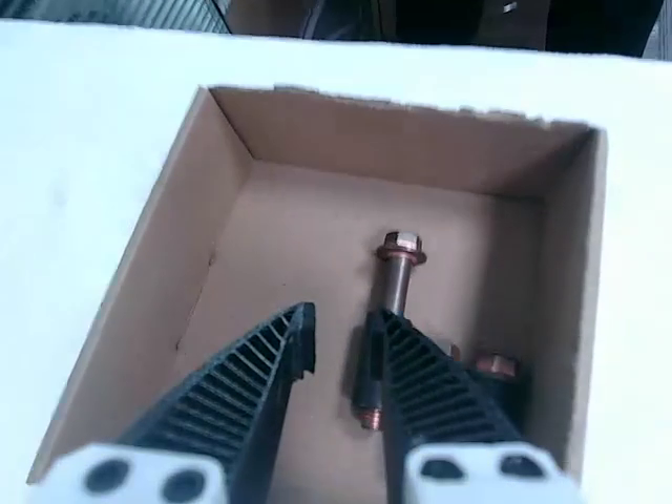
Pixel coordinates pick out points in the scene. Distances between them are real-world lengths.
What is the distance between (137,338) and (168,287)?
24 mm

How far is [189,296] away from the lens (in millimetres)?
209

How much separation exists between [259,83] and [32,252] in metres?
0.147

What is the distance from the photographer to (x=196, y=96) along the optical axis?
0.195 metres

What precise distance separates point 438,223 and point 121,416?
150 mm

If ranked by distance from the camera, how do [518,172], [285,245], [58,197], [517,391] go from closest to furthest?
[517,391], [518,172], [285,245], [58,197]

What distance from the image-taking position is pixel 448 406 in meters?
0.093

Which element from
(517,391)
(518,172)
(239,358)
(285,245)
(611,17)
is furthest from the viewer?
(611,17)

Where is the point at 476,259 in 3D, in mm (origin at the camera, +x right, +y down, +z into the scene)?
(55, 3, 200)

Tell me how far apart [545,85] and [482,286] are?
107 mm

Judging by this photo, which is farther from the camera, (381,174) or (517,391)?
(381,174)

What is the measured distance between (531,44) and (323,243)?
3.325 ft

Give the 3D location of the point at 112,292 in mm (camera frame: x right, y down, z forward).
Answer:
(-83, 14, 168)

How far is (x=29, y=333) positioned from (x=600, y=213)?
246 millimetres

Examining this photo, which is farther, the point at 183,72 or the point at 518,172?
the point at 183,72

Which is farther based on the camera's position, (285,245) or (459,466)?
(285,245)

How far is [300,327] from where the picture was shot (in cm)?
12.6

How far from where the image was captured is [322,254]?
213 mm

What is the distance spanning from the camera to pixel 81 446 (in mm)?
163

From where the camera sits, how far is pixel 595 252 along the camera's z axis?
0.465 feet

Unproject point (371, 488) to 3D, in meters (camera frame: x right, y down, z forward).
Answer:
(0.009, 0.086, 0.173)

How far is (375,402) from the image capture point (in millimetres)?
176

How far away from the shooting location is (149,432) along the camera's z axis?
8.5 cm
